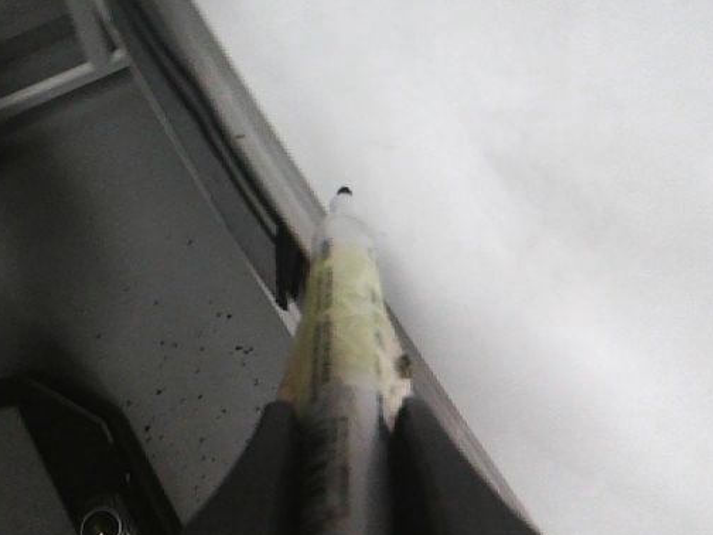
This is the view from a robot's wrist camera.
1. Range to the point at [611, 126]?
~227 millimetres.
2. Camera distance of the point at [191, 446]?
~1052 millimetres.
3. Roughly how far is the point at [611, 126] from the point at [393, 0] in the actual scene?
~96 millimetres.
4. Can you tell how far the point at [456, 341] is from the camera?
~274 millimetres.
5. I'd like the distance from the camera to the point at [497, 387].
~267 millimetres.
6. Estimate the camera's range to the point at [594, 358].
~243 millimetres.
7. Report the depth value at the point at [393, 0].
~264 millimetres.
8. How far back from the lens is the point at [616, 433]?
~244 millimetres.
